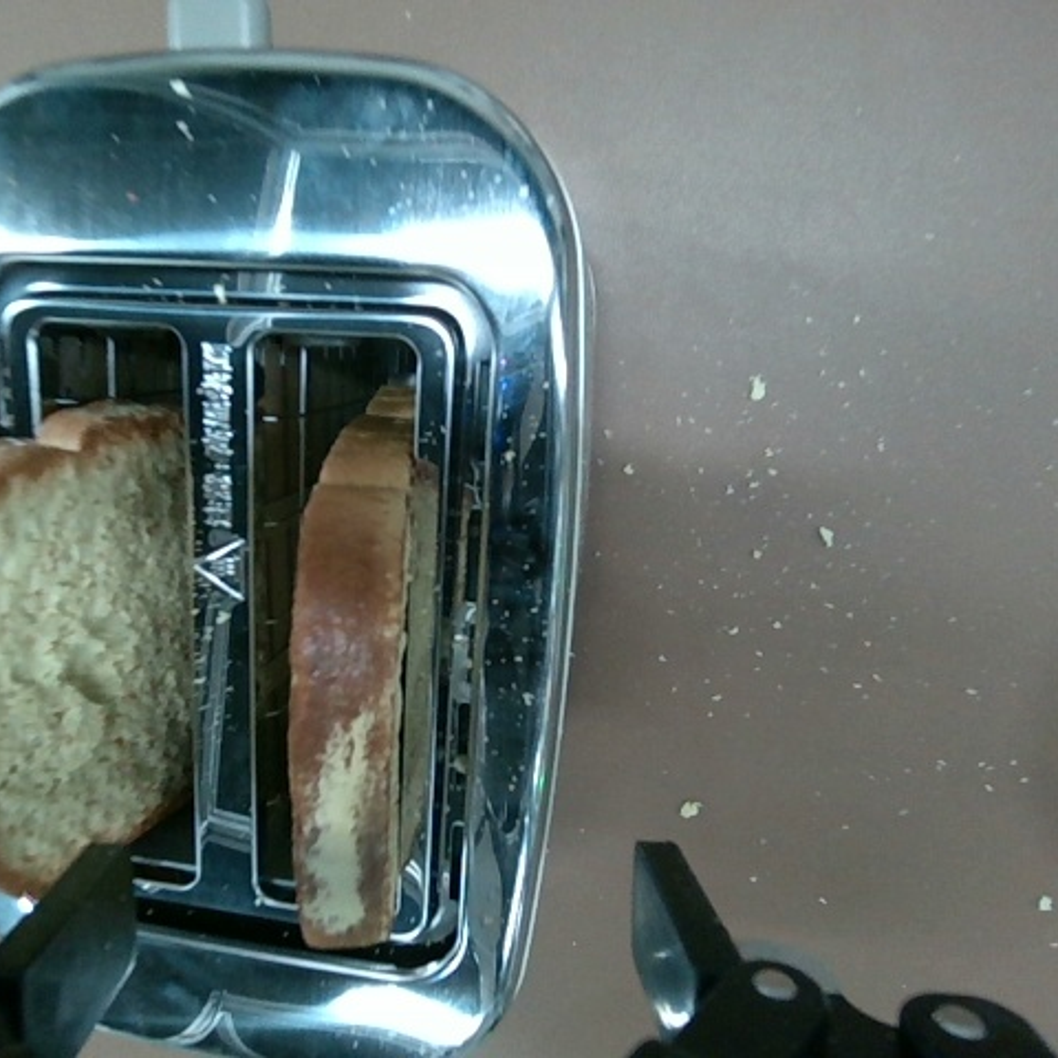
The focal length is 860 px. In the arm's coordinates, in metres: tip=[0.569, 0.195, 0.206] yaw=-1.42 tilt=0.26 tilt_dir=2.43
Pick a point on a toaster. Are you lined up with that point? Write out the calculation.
Toaster: at (256, 197)
Going straight down, the gripper lands at: (386, 861)
Error right in the image ~ -0.031 m
Error up in the image ~ 0.125 m
Image right, in the arm's axes = (cos(yaw), sin(yaw)) = (cos(-1.42), sin(-1.42)) = (0.150, -0.989)
Image up, in the arm's axes = (-sin(yaw), cos(yaw)) = (0.989, 0.150)
Move = error right * image right + error up * image up = -0.031 * (0.150, -0.989) + 0.125 * (0.989, 0.150) = (0.119, 0.049) m
Target = tip + move = (0.569, 0.195) + (0.119, 0.049) = (0.688, 0.244) m
Distance to move = sqrt(0.119**2 + 0.049**2) = 0.129 m
Lined up (within 0.02 m)? 0.129 >= 0.02, so no
